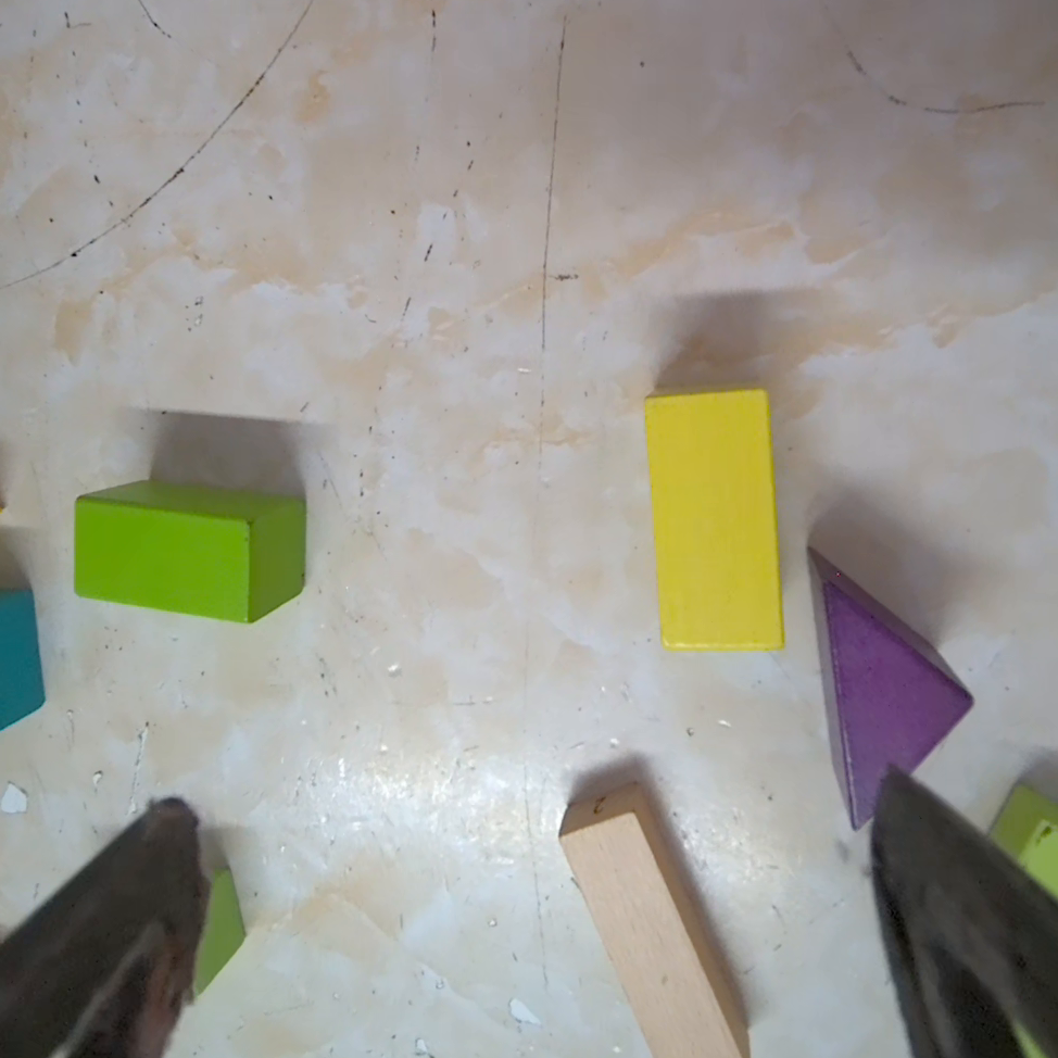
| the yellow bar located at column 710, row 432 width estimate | 29 mm |
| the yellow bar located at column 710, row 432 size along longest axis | 59 mm |
